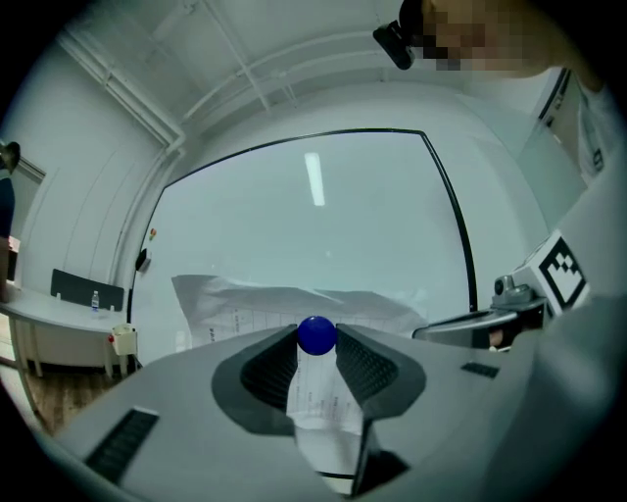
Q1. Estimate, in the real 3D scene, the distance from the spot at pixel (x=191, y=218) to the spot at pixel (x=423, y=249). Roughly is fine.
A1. Looks like 64 cm.

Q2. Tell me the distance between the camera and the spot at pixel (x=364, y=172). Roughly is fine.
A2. 31 cm, roughly.

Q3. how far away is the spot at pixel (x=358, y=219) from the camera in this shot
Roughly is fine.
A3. Around 28 cm.

